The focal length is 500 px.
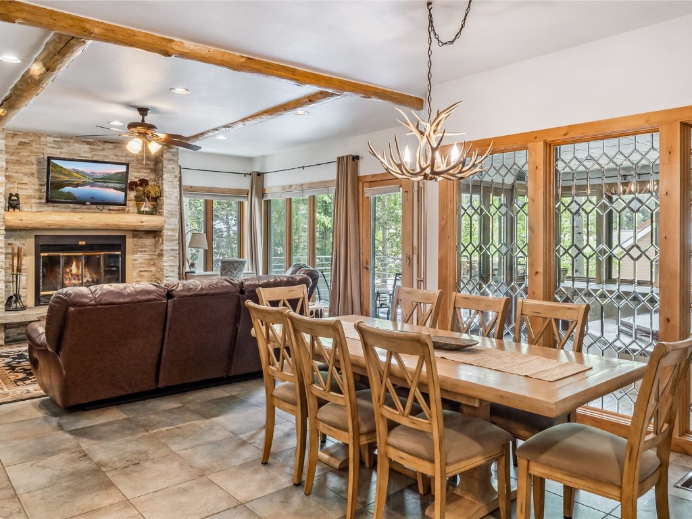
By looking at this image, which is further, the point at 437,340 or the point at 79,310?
the point at 79,310

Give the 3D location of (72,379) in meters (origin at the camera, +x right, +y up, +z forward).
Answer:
(-1.94, -0.85, 3.61)

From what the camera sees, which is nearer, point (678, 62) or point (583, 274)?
point (678, 62)

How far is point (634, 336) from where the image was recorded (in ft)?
11.2

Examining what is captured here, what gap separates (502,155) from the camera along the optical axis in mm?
4193

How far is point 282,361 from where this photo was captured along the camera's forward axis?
2.81 m

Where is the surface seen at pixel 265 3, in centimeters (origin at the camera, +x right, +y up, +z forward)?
(-47, 150, 296)

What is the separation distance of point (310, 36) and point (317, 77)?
0.74 metres

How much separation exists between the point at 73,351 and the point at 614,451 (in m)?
3.32

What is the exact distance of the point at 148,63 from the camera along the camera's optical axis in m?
4.00

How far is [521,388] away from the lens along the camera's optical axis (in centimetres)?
198

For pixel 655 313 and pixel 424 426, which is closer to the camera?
pixel 424 426

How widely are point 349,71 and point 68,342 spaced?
292 centimetres

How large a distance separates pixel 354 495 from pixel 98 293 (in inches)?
89.5

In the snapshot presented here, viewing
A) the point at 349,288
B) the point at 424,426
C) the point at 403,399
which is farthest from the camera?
the point at 349,288

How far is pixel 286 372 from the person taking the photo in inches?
111

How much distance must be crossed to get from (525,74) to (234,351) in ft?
10.8

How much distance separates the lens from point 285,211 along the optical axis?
28.4ft

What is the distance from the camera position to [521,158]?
4.05 metres

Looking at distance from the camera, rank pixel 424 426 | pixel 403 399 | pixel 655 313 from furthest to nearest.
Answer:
pixel 655 313
pixel 403 399
pixel 424 426

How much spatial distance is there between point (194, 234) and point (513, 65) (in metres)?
5.75

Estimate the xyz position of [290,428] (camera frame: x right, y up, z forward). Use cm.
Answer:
(-38, -118, 352)

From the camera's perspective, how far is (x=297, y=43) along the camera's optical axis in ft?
11.7
